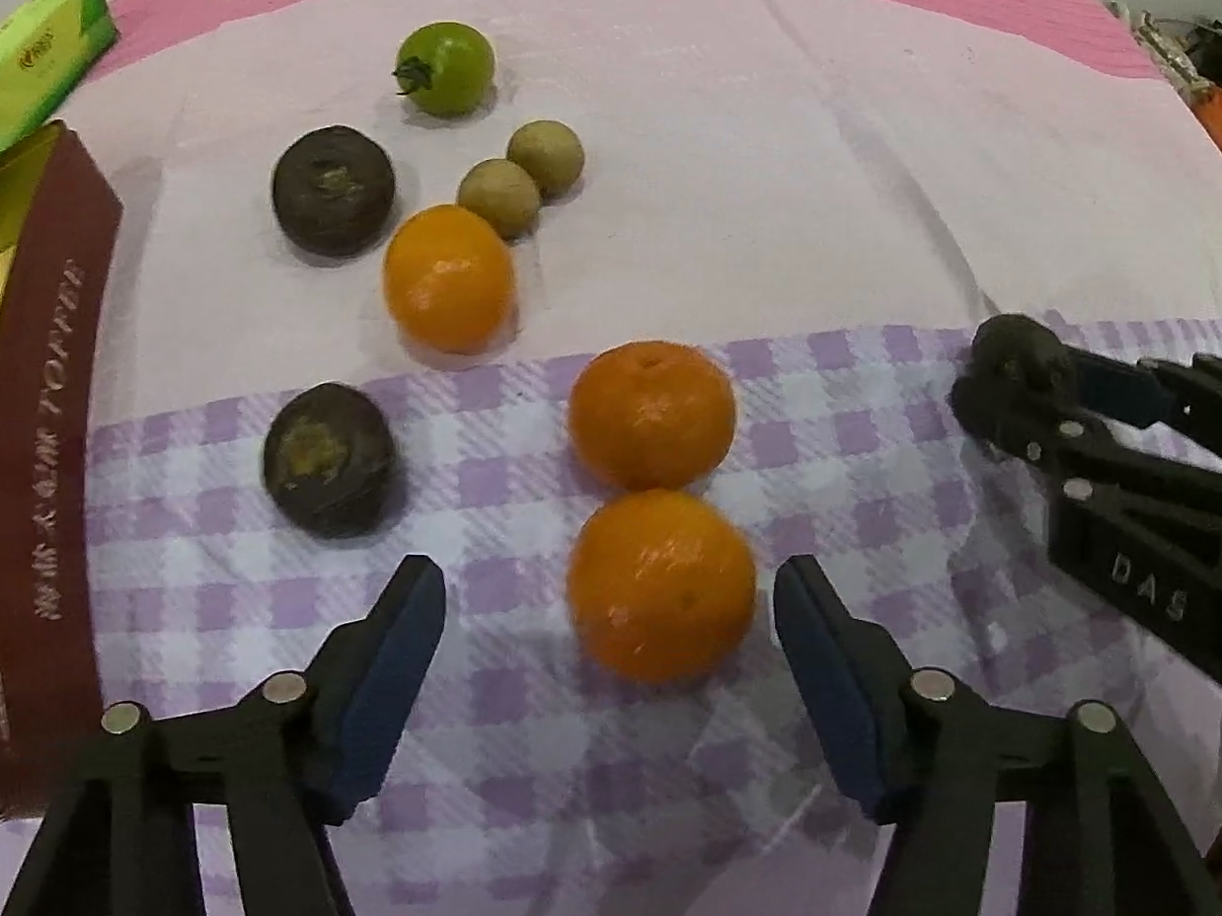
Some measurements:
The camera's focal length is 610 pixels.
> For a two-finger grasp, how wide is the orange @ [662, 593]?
0.038 metres
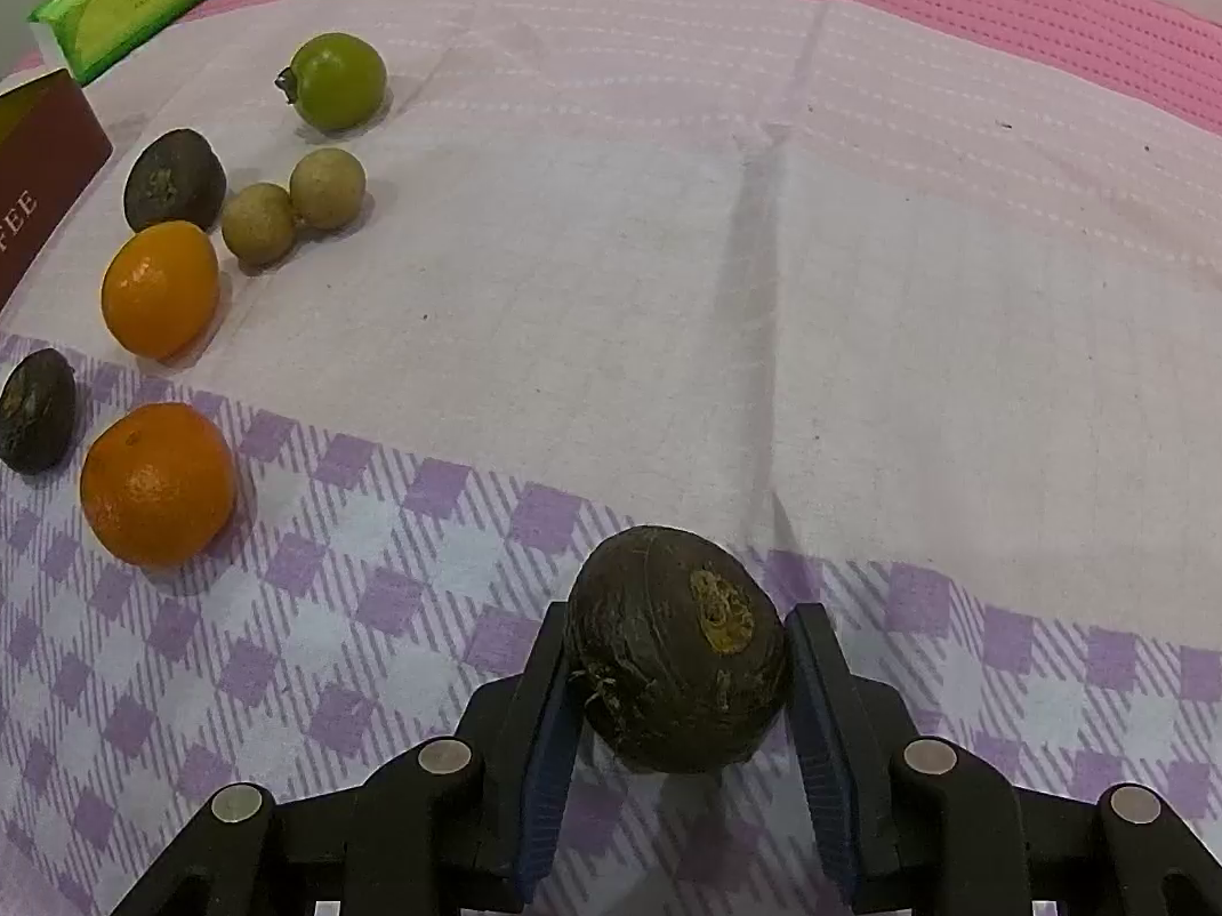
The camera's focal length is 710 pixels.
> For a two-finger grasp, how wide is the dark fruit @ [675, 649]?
0.032 metres
